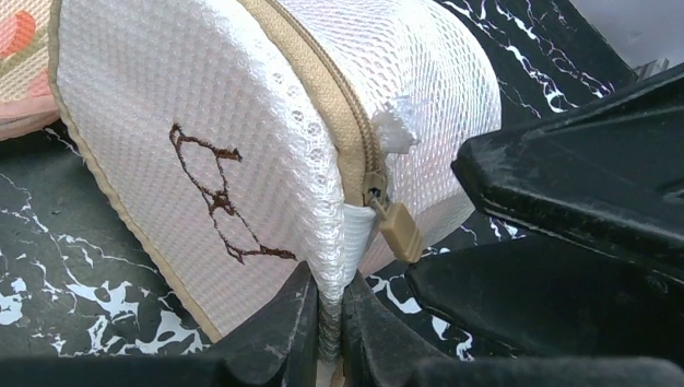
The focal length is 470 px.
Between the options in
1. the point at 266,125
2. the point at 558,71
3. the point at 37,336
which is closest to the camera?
the point at 266,125

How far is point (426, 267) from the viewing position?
12.6cm

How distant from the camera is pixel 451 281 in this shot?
12.3cm

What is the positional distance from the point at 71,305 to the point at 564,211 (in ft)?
0.856

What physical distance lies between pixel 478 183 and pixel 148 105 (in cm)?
11.0

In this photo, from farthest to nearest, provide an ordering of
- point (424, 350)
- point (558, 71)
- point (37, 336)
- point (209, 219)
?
1. point (558, 71)
2. point (37, 336)
3. point (209, 219)
4. point (424, 350)

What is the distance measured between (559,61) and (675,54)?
16.1 centimetres

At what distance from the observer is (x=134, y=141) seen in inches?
6.68

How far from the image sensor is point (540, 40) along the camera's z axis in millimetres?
473

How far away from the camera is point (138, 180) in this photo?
0.607ft

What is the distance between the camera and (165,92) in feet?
0.462

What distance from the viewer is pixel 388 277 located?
0.345 meters

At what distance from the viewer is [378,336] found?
8.6 cm

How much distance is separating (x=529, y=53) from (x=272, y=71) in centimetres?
42.1

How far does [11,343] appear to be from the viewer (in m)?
0.239

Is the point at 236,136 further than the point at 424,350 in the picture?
Yes

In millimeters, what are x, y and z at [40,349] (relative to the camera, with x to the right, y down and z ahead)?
(-161, 83, 245)

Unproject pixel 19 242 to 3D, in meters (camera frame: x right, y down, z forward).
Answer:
(-0.175, 0.026, 0.251)

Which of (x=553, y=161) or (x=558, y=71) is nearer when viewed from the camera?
(x=553, y=161)

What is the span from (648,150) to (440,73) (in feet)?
0.221

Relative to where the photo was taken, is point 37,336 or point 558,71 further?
point 558,71

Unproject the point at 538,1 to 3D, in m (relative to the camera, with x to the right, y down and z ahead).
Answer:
(0.198, -0.193, 0.485)

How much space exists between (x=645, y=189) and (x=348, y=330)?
62 millimetres
